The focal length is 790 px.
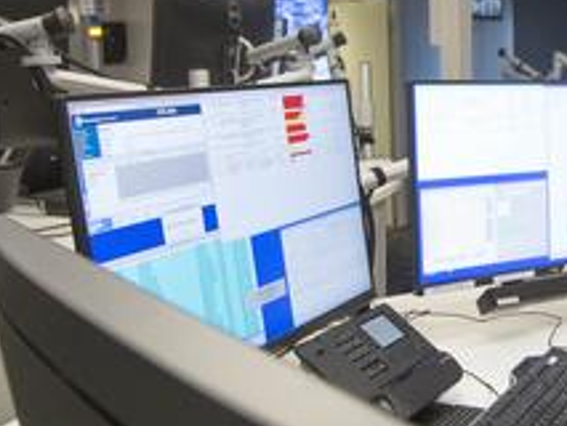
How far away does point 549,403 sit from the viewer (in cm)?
112

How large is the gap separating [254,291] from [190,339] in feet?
2.52

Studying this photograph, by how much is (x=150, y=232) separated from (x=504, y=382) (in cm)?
62

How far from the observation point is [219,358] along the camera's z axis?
0.35 meters

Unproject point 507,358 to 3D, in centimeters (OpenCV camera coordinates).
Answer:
(39, 26, 138)

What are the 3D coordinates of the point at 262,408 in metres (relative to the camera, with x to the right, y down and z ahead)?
(0.00, 0.07, 0.31)

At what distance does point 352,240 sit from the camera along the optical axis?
1320mm

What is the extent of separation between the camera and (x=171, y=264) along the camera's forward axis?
1.05 meters

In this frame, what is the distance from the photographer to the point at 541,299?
5.27 feet

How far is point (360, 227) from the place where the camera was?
1.34 metres

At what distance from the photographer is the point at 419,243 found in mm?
1439

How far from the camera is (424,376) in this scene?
47.1 inches

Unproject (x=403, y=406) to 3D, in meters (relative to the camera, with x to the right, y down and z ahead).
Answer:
(0.17, 0.27, 1.12)

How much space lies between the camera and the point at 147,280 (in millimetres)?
1014

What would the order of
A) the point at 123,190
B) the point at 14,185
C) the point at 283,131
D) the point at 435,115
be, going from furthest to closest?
1. the point at 14,185
2. the point at 435,115
3. the point at 283,131
4. the point at 123,190

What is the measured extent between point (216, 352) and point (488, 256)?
1.21m

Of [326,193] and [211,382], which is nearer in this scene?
[211,382]

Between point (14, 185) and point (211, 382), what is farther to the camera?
point (14, 185)

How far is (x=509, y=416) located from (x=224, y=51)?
63.3 inches

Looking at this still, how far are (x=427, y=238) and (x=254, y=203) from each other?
0.42 meters

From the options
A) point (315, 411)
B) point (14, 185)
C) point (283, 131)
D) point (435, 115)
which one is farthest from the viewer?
point (14, 185)

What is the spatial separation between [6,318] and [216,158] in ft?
1.76
